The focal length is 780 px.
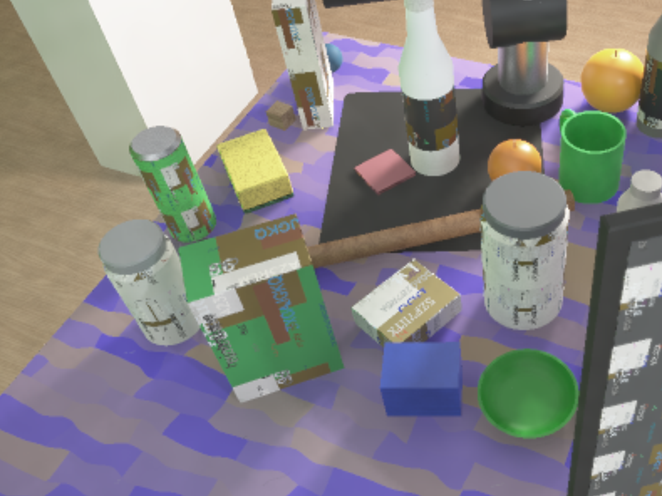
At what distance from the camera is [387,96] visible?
1.04 m

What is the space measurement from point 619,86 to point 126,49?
136.8 cm

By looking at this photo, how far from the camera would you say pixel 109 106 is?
82.54 inches

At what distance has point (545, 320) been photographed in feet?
2.45

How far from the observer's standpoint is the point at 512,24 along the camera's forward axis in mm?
857

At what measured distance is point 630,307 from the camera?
28.9cm

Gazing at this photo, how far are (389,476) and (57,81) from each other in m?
1.73

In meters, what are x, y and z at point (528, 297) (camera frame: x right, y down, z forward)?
(0.186, 0.046, 0.713)

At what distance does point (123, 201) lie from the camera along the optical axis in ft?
7.35

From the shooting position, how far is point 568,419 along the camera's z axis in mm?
668

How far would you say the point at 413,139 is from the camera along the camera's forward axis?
0.90m

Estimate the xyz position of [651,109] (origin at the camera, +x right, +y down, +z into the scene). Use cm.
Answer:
(38.0, -16.5, 87.8)

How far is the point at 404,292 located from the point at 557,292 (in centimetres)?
15.3

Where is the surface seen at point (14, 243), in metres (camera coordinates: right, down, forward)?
(-0.811, -0.012, 2.203)

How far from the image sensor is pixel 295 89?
973 mm
